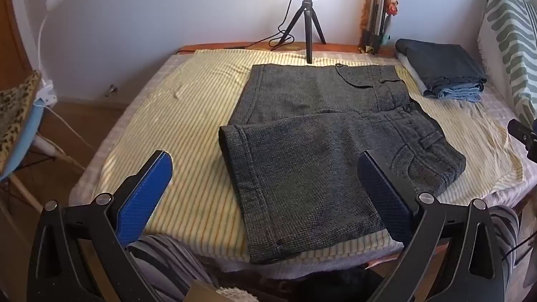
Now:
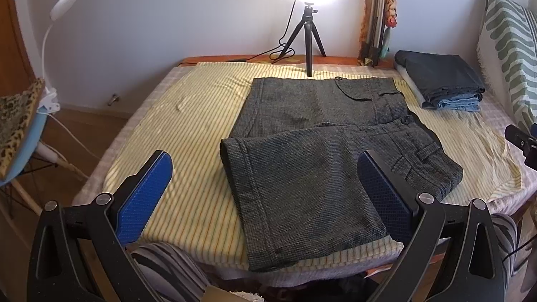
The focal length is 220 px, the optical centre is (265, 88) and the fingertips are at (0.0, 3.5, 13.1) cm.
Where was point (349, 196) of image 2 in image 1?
[352, 184]
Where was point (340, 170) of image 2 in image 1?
[342, 158]
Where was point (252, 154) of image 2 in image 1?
[252, 141]
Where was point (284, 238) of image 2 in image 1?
[285, 229]
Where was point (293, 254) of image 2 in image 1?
[295, 246]
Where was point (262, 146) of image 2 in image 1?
[262, 133]
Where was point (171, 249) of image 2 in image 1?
[168, 241]
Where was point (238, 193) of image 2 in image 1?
[238, 182]
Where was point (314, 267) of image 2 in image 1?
[317, 258]
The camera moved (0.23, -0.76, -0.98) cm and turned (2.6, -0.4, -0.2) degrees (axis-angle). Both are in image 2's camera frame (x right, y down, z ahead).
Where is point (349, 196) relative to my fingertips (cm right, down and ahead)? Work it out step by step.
Match in image 1: (352, 184)
Lens distortion: too large to triangulate
Depth by eye ≈ 26.8 cm
Right of the camera ≈ 11.9 cm
Down from the camera ≈ 15.3 cm
From the fingertips = (right, down, depth) - fingertips = (11.9, 15.3, 26.8) - (0.0, 3.5, 13.1) = (11.9, 11.8, 13.7) cm
Is that point where the fingertips would close? no
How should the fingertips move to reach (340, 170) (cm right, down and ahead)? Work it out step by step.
Match in image 1: (342, 158)
Lens distortion: small
Corrected for the turn = (342, 158) rotated by (-2.6, 0.4, 0.2) degrees = (345, 170)
Disparity in x = 345 - 340 = 5 px, too small to triangulate
Depth by eye ≈ 30.3 cm
Right of the camera ≈ 11.4 cm
Down from the camera ≈ 12.5 cm
From the fingertips = (right, down, depth) - fingertips = (11.4, 12.5, 30.3) - (0.0, 3.5, 13.1) = (11.4, 9.0, 17.2) cm
Is that point where the fingertips would close? no
